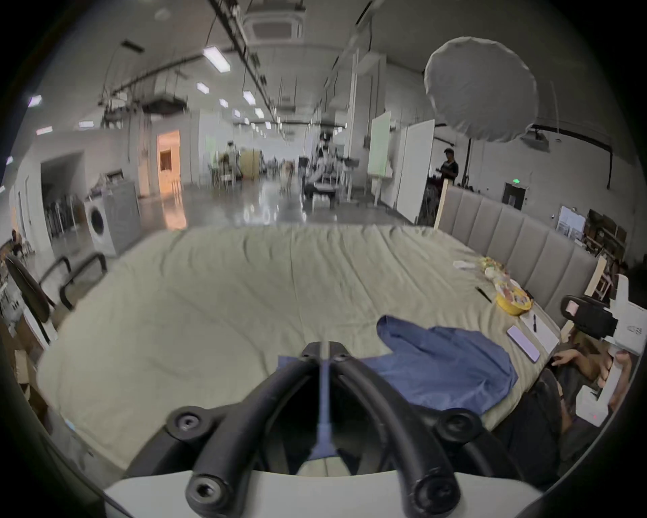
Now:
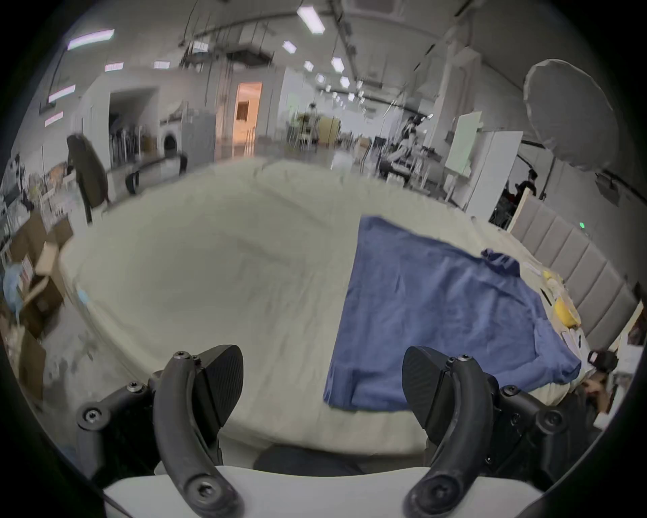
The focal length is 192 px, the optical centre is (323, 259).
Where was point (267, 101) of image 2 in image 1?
[187, 148]
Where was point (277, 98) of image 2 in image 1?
[196, 142]
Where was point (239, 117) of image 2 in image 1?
[163, 168]
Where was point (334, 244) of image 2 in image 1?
[225, 345]
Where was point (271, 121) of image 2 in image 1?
[193, 167]
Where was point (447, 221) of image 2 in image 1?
[358, 253]
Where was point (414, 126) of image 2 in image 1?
[326, 143]
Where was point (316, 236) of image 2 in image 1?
[210, 340]
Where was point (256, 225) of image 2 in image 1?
[162, 339]
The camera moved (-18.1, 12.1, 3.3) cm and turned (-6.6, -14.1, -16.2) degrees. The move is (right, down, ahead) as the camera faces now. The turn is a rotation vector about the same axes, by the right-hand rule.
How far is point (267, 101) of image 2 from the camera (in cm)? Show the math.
Same point in image 1: (187, 148)
Lens distortion: too large to triangulate
Estimated depth ≈ 501.9 cm
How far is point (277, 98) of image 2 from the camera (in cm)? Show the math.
Same point in image 1: (196, 142)
Lens distortion: too large to triangulate
Estimated depth ≈ 491.8 cm
